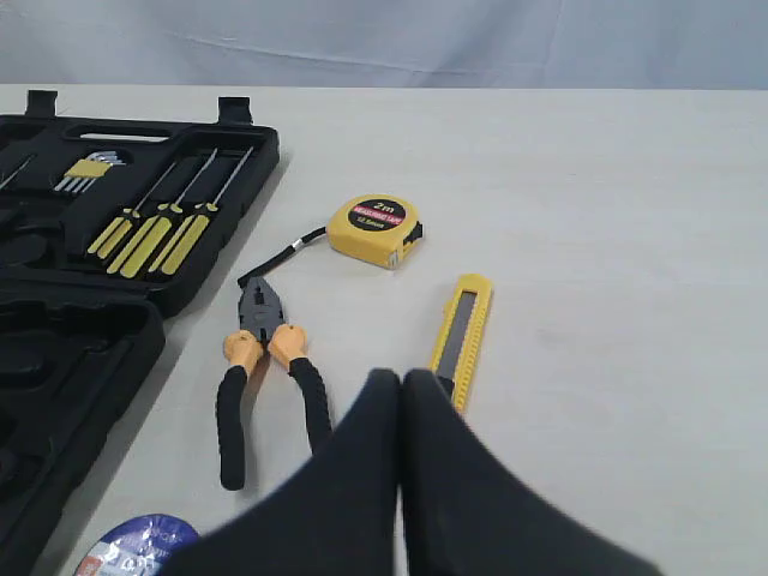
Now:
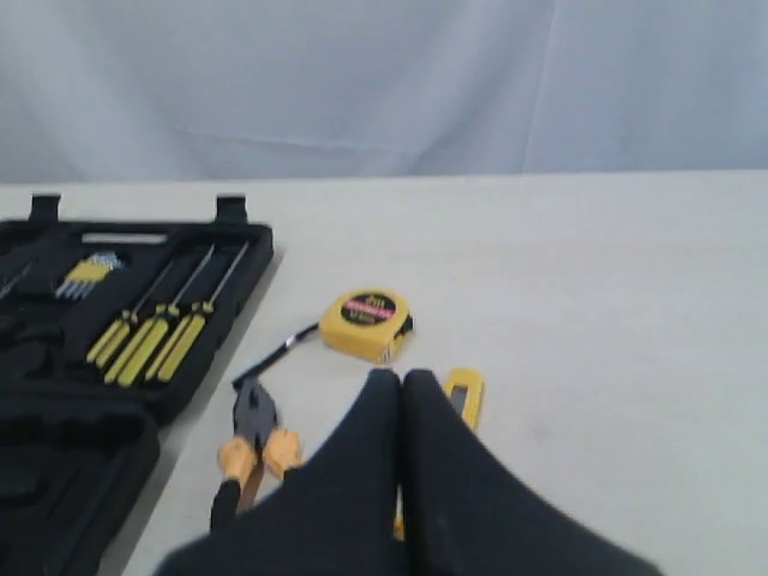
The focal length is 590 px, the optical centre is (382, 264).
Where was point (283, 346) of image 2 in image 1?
[290, 248]
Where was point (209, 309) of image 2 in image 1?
[213, 209]
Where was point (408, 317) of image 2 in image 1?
[418, 224]
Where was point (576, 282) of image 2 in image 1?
[591, 195]
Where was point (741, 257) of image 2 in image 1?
[762, 175]
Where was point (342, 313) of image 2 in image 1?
[350, 218]
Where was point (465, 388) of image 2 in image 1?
[474, 293]
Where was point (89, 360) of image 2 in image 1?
[91, 253]
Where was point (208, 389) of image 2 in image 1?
[212, 287]
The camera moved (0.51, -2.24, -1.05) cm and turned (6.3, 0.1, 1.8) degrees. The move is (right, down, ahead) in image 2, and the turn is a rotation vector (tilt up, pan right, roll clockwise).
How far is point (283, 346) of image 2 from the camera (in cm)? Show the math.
Same point in image 1: (290, 248)
Lens distortion: small
Corrected for the turn = (290, 248) rotated by (-6.3, -0.1, -1.8) degrees = (289, 316)
Disparity in y = 316 − 346 = -30 px
Pixels from centre = 316 − 264 = 52 px
Depth = (focal length × move down − pixels from centre × move ahead) ÷ disparity = (590 × (-2.24) − 52 × (-1.05)) ÷ (-30) = (-1321.6 − (-54.6)) ÷ (-30) = -1267 ÷ (-30) = 42.2 cm
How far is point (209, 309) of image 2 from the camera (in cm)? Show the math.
Same point in image 1: (213, 209)
Lens distortion: small
Corrected for the turn = (213, 209) rotated by (-6.3, -0.1, -1.8) degrees = (212, 279)
Disparity in y = 279 − 309 = -30 px
Pixels from centre = 279 − 264 = 15 px
Depth = (focal length × move down − pixels from centre × move ahead) ÷ disparity = (590 × (-2.24) − 15 × (-1.05)) ÷ (-30) = (-1321.6 − (-15.75)) ÷ (-30) = -1305.85 ÷ (-30) = 43.5 cm
